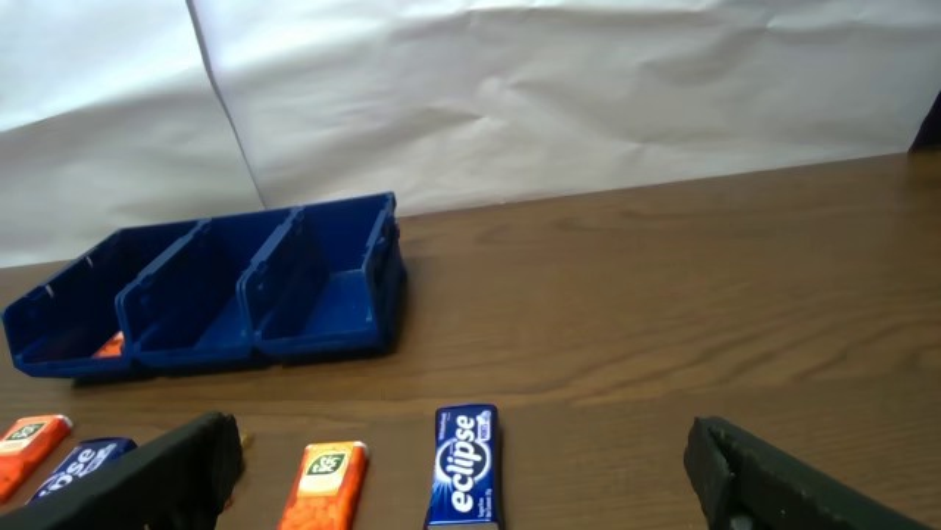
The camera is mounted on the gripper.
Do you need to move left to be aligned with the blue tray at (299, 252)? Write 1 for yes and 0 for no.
1
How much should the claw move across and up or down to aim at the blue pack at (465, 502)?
left: 3 millimetres and down: 141 millimetres
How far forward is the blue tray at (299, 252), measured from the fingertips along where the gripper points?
approximately 324 millimetres
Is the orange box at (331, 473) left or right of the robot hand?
left
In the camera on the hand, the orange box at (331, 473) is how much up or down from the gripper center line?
down: 160 millimetres
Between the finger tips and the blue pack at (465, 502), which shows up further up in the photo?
the finger tips
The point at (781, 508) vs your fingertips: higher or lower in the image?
lower
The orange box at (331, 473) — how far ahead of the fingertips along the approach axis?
approximately 112 millimetres
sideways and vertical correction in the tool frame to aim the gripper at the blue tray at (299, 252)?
left: 163 millimetres and down: 124 millimetres
